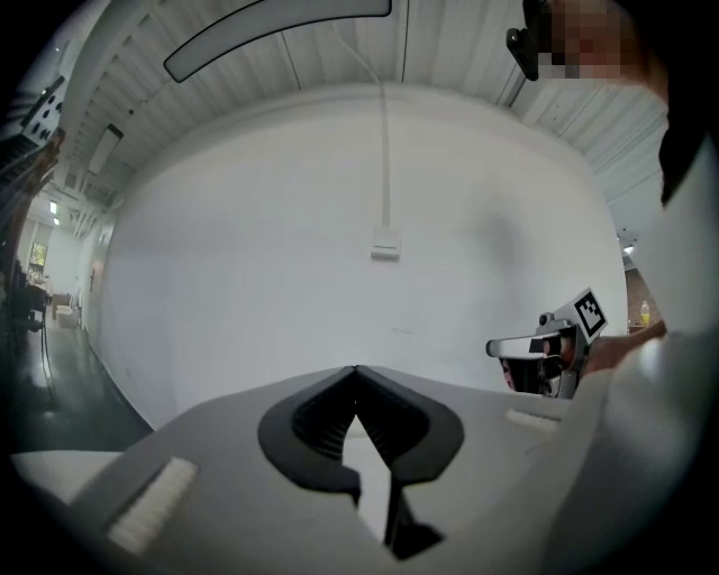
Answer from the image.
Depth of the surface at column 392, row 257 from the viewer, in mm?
514 mm
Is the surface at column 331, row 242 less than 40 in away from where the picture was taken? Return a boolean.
true
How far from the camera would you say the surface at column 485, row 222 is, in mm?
519 mm
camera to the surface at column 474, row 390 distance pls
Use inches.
17 in
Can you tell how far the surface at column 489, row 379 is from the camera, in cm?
44 cm
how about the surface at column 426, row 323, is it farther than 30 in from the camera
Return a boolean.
false
